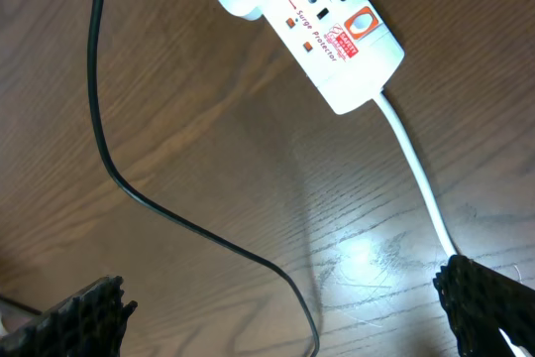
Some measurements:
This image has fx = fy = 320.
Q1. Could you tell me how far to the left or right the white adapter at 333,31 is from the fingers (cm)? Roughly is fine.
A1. 5 cm to the right

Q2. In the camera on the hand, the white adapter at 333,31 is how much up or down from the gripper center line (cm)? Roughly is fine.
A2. 7 cm up

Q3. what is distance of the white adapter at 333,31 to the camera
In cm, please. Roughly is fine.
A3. 24 cm

